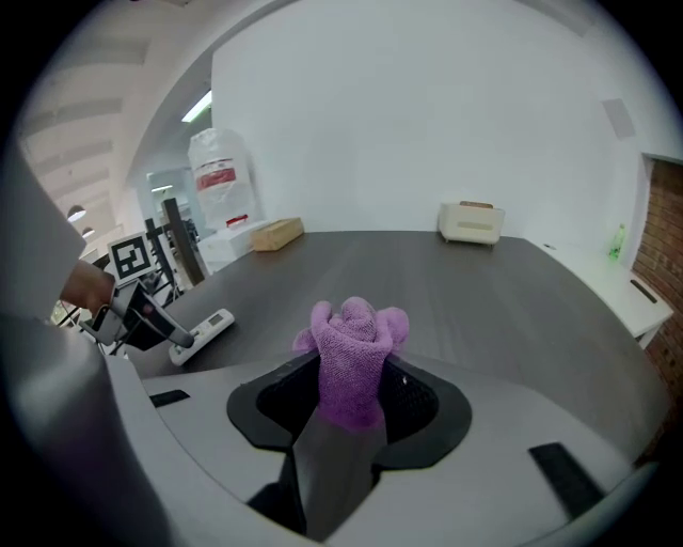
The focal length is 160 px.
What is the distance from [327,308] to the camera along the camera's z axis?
0.345 feet

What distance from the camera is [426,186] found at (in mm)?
534

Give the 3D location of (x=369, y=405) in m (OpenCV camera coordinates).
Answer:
(0.015, 0.086, 0.084)

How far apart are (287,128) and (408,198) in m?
0.60

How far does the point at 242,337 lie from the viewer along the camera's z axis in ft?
0.75

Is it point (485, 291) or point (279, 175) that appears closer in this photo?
point (485, 291)

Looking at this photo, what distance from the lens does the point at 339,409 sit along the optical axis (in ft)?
0.27

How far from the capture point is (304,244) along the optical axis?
2.012ft

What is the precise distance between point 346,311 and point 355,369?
1.38 inches

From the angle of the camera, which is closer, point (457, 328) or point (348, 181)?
point (457, 328)

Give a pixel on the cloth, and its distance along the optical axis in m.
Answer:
(353, 353), 0.080 m

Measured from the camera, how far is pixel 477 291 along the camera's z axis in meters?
0.27

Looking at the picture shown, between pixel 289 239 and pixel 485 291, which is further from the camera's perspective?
pixel 289 239

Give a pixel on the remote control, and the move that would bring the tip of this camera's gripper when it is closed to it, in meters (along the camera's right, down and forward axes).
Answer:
(203, 332), offset (-0.233, 0.051, 0.099)

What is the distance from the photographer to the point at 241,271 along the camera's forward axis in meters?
0.45

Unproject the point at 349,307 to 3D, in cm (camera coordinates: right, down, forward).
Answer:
(0.2, 2.4, 10.2)

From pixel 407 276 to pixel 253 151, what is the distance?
0.89 meters

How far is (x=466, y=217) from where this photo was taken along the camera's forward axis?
41.1 centimetres

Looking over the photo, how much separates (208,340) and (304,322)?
0.553ft
